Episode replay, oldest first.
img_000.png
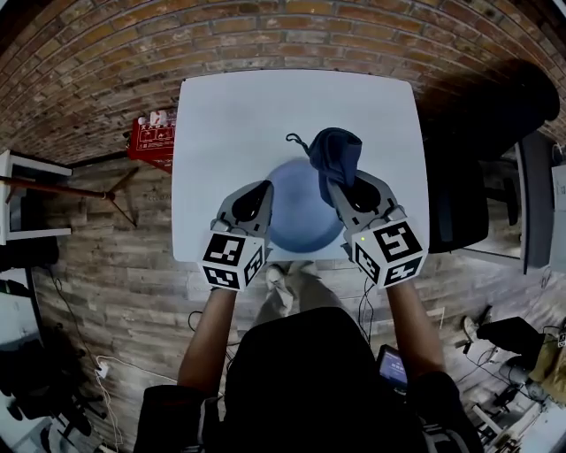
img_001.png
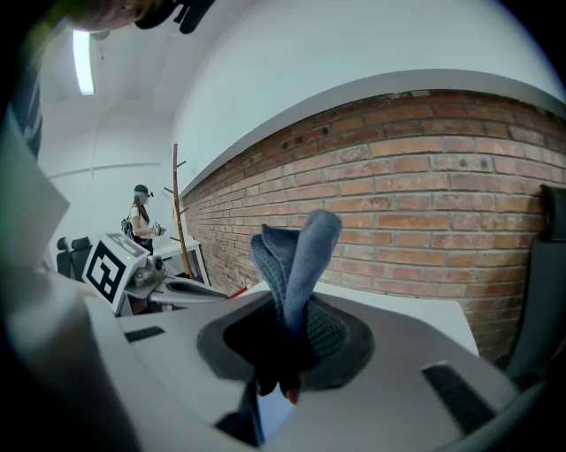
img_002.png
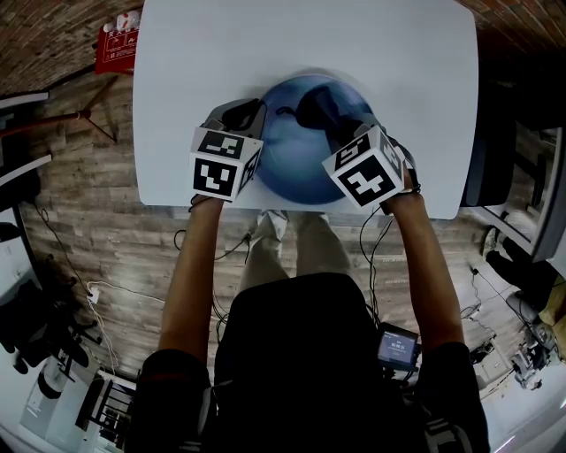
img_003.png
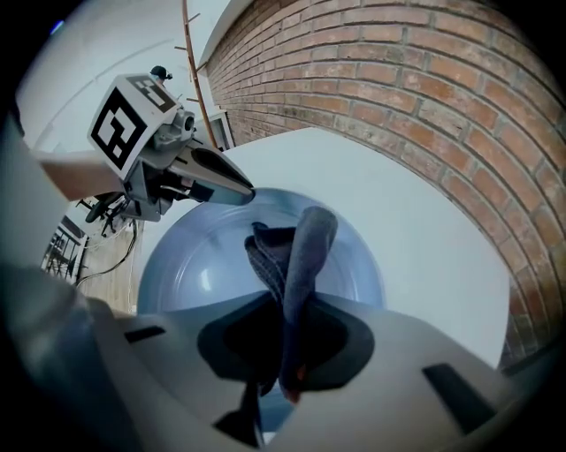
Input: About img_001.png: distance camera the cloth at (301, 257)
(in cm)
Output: 9.9 centimeters
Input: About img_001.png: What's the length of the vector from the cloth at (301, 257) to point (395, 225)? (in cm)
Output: 42.6 centimeters
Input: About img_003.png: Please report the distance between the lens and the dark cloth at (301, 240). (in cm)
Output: 10.6 centimeters
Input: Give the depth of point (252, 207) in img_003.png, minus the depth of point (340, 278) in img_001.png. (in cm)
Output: -32.3 centimeters
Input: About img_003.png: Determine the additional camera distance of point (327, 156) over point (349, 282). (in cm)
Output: 16.5 centimeters
